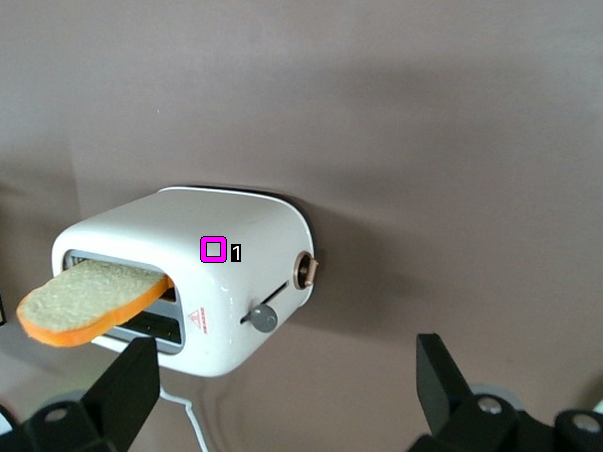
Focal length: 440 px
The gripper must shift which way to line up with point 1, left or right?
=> Easy: left.
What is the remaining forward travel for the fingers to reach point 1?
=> 0.207 metres in the pointing direction.
